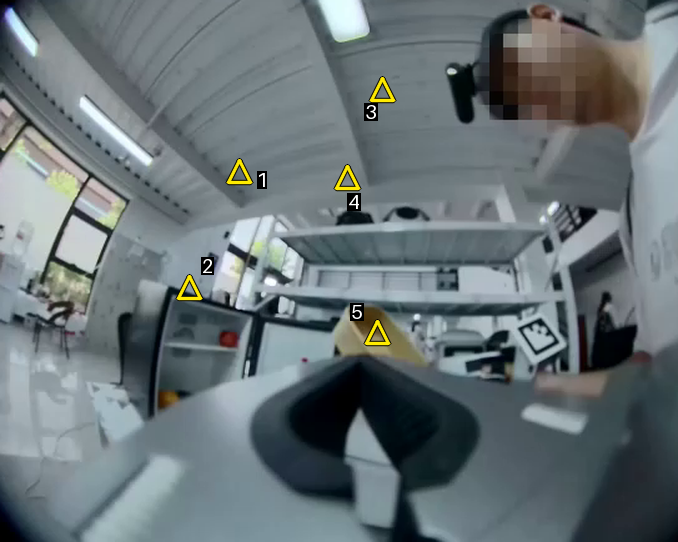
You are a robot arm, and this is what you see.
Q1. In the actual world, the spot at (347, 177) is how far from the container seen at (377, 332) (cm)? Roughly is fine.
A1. Approx. 207 centimetres.

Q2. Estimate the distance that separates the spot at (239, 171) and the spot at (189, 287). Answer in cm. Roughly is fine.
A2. Approx. 275 centimetres.

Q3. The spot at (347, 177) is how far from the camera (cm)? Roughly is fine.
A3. Approx. 203 centimetres.

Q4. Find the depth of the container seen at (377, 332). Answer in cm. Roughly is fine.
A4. Approx. 33 centimetres.

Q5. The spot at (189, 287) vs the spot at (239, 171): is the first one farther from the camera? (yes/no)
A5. Yes.

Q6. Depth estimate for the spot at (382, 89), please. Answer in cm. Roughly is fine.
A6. Approx. 105 centimetres.

